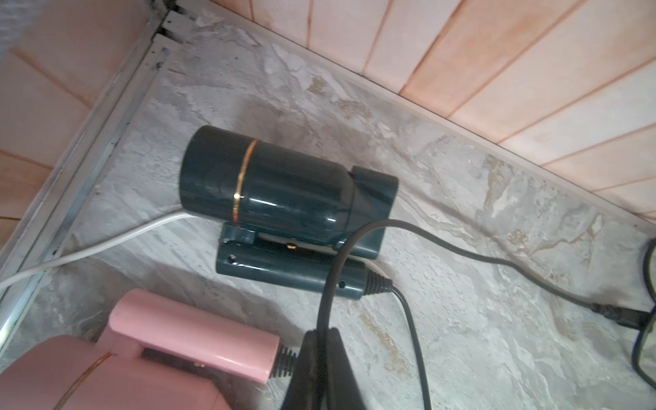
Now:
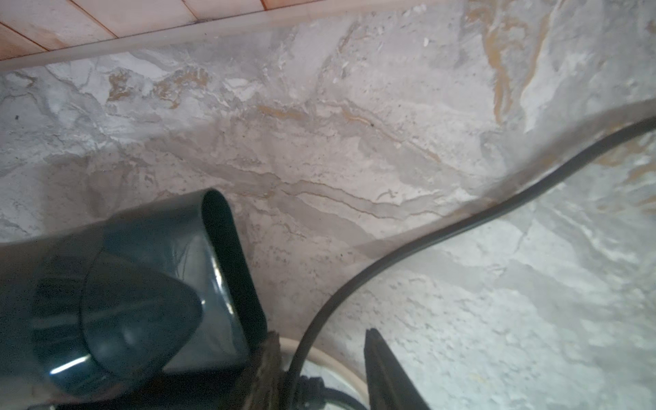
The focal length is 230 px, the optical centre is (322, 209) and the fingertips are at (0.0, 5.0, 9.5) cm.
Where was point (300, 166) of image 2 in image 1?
[401, 183]
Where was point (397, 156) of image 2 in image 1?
[443, 202]
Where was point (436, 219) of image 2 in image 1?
[450, 235]
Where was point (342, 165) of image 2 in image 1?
[420, 193]
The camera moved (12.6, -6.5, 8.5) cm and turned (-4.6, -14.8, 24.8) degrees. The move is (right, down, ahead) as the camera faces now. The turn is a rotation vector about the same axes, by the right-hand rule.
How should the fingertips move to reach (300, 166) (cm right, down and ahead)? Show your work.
Same point in image 1: (401, 183)
Lens distortion: small
Without the rotation = (401, 183) rotated by (4.6, 14.8, -24.8) degrees = (450, 111)
Parallax in x = 450 − 300 = 150 px
Pixels from centre = 450 − 322 = 128 px
Depth = (focal length × move right − pixels from centre × move ahead) ÷ parallax = (230 × 12.6 − 128 × 8.5) ÷ 150 = (2898 − 1088) ÷ 150 = 1810 ÷ 150 = 12.1 cm
Right of the camera ≈ -1.2 cm
Down from the camera ≈ -2.1 cm
Offset = (right, down, depth) − fingertips = (-1.2, -2.1, 12.1) − (0.0, 5.0, 9.5) = (-1.2, -7.1, 2.6) cm
Would closing now pinch that exact spot? no
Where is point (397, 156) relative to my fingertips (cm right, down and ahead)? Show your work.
Same point in image 1: (443, 202)
Lens distortion: small
Without the rotation = (443, 202) rotated by (4.6, 14.8, -24.8) degrees = (511, 105)
Parallax in x = 511 − 397 = 114 px
Pixels from centre = 511 − 322 = 189 px
Depth = (focal length × move right − pixels from centre × move ahead) ÷ parallax = (230 × 12.6 − 189 × 8.5) ÷ 114 = (2898 − 1606.5) ÷ 114 = 1291.5 ÷ 114 = 11.3 cm
Right of the camera ≈ 3.7 cm
Down from the camera ≈ -2.4 cm
Offset = (right, down, depth) − fingertips = (3.7, -2.4, 11.3) − (0.0, 5.0, 9.5) = (3.7, -7.4, 1.8) cm
Would closing now pinch that exact spot? no
